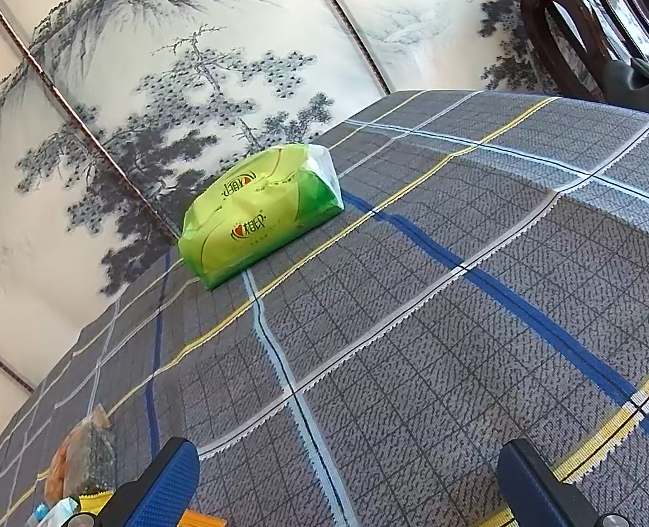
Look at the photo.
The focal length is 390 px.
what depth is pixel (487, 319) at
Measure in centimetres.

15.3 cm

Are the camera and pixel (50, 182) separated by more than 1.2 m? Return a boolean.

false

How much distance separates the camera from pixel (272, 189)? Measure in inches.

11.8 in

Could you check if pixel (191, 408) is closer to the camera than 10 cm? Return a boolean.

false

